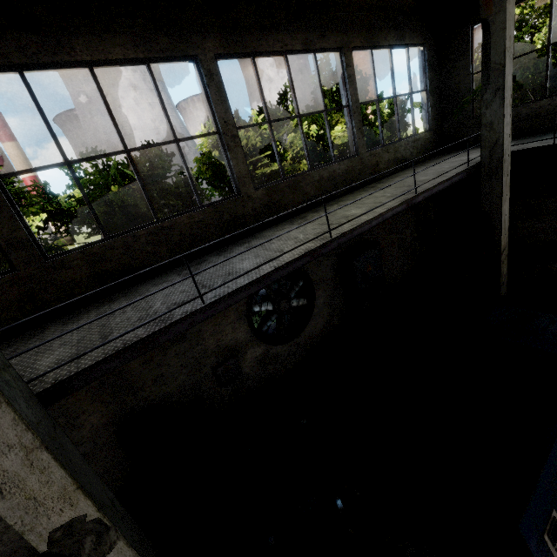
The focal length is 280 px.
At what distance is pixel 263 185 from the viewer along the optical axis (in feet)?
21.5

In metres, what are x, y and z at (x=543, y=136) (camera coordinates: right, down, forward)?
(7.56, -4.06, 7.94)

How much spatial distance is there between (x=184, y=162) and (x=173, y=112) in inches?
3015

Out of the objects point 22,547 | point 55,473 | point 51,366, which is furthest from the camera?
point 22,547

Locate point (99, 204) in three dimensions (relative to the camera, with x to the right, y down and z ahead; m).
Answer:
(-10.33, -4.25, 16.08)

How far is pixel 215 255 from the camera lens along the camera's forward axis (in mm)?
5676

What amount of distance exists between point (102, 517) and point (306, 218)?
5890 mm

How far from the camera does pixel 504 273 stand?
797cm

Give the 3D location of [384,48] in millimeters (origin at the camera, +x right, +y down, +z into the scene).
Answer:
(3085, -6716, 8125)

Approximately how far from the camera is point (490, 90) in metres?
6.36

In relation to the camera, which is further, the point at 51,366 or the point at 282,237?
the point at 282,237

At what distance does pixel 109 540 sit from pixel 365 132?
23587 mm

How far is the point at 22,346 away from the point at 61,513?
8.08ft

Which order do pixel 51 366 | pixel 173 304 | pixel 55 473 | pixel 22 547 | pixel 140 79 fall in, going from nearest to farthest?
1. pixel 55 473
2. pixel 51 366
3. pixel 173 304
4. pixel 22 547
5. pixel 140 79

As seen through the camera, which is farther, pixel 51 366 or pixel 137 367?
pixel 137 367

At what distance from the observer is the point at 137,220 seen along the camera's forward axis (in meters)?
18.6

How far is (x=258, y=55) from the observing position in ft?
19.6

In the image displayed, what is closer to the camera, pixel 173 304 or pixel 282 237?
pixel 173 304

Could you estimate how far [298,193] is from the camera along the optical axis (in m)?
7.07

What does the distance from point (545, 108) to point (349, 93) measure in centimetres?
589

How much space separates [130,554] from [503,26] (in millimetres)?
10580

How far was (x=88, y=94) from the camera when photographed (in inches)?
2328

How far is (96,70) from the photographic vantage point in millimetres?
57500
